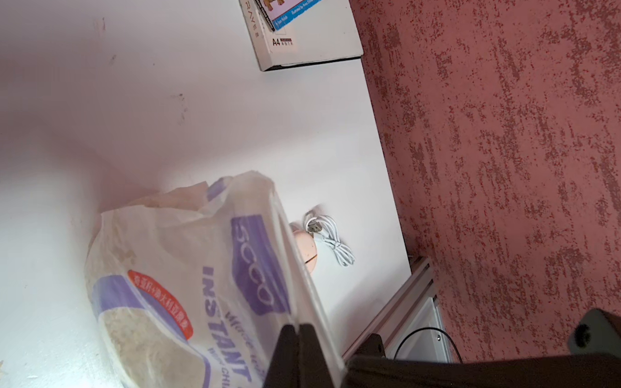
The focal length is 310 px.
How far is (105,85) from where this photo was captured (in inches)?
9.23

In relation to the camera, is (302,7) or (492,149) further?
(492,149)

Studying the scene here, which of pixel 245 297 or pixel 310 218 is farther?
pixel 310 218

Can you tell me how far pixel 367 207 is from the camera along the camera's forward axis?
49.3 centimetres

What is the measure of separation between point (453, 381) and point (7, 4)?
12.52 inches

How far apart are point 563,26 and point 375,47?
0.902 ft

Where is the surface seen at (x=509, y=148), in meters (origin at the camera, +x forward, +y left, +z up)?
(0.483, -0.304, 0.068)

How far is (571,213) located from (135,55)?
579 millimetres

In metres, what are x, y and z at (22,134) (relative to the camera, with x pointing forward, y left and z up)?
(0.197, 0.195, 0.037)

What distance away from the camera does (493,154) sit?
500mm

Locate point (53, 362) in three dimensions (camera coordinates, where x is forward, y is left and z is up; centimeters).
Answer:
(20.6, 17.0, -10.3)

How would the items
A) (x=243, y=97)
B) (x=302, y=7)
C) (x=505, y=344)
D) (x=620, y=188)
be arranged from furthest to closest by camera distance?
(x=505, y=344) > (x=620, y=188) > (x=302, y=7) > (x=243, y=97)

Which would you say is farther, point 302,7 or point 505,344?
point 505,344

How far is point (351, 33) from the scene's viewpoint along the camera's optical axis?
19.35 inches

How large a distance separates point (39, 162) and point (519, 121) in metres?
0.567

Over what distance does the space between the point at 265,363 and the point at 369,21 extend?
1.939 ft

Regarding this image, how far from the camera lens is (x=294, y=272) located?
0.107 metres

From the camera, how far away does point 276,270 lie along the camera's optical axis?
0.108 metres

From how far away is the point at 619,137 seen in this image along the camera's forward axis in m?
0.406

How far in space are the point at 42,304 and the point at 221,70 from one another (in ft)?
0.776

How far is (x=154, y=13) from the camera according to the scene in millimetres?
266

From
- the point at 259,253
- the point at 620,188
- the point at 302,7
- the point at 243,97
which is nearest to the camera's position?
the point at 259,253

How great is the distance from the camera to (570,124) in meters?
0.430
